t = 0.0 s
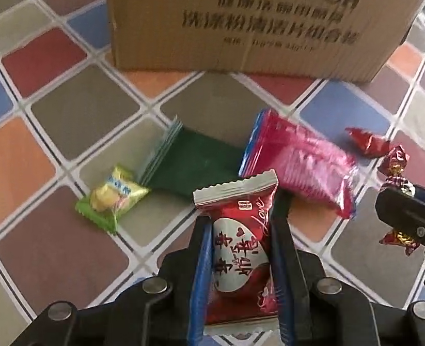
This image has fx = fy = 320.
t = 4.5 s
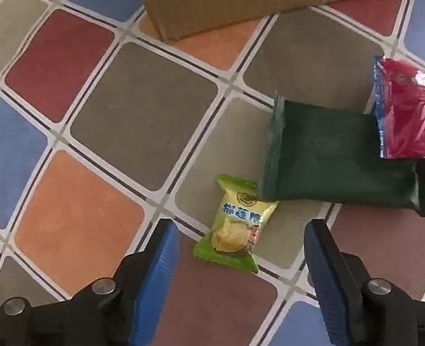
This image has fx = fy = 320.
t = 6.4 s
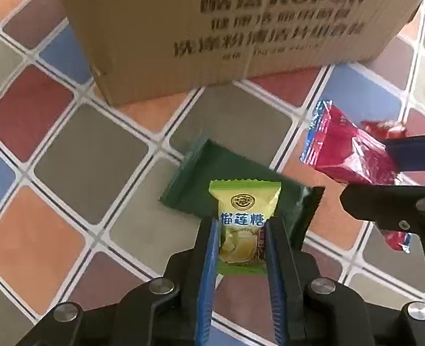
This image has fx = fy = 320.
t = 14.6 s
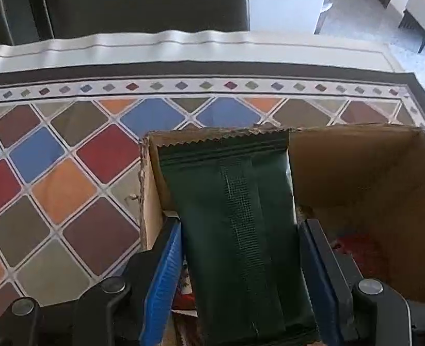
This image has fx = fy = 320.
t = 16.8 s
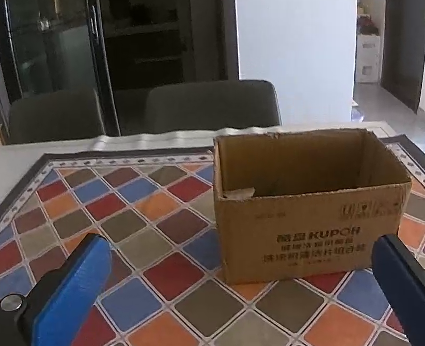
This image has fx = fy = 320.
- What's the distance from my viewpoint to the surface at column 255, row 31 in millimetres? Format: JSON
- {"answer_mm": 1377}
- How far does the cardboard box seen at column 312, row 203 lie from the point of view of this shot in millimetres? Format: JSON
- {"answer_mm": 325}
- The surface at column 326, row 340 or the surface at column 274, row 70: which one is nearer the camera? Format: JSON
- {"answer": "surface at column 326, row 340"}
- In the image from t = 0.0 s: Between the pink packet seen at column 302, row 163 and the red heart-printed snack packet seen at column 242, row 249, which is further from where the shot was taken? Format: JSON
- {"answer": "pink packet"}
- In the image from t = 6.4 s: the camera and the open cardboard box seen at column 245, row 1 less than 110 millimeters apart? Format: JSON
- {"answer": false}
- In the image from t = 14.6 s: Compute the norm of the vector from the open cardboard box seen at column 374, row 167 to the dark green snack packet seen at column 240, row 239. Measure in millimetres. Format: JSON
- {"answer_mm": 211}
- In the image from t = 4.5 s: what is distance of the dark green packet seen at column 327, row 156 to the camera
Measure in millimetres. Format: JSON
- {"answer_mm": 144}
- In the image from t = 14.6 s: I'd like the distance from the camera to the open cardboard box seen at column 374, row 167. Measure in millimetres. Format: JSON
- {"answer_mm": 271}
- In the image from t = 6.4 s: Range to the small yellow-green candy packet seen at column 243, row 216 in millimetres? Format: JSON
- {"answer_mm": 125}
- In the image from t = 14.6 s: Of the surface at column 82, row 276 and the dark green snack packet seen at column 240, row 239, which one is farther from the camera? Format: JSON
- {"answer": "surface at column 82, row 276"}
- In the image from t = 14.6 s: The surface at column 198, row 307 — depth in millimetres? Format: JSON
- {"answer_mm": 118}
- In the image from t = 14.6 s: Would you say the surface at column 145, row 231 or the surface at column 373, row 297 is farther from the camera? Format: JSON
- {"answer": "surface at column 145, row 231"}
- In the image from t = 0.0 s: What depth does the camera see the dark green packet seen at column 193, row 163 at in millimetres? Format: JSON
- {"answer_mm": 193}
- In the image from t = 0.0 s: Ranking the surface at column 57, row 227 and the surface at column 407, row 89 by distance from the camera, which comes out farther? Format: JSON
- {"answer": "surface at column 407, row 89"}
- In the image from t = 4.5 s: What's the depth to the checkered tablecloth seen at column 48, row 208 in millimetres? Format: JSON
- {"answer_mm": 165}
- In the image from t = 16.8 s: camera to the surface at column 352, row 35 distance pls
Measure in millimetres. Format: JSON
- {"answer_mm": 1355}
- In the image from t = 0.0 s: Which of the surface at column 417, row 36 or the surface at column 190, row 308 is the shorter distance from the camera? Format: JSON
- {"answer": "surface at column 190, row 308"}
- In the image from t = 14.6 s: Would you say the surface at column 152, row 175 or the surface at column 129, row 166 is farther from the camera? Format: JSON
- {"answer": "surface at column 129, row 166"}
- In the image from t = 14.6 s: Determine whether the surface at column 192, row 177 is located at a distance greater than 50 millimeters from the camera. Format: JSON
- {"answer": true}
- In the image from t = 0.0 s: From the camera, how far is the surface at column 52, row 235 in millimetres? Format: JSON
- {"answer_mm": 172}
